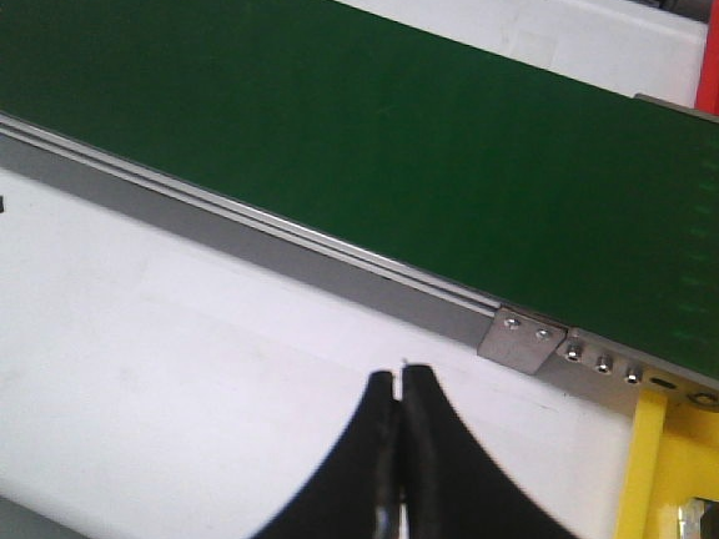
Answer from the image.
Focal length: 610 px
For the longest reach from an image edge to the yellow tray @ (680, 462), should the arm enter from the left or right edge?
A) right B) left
B)
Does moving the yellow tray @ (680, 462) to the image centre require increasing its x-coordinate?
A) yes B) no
B)
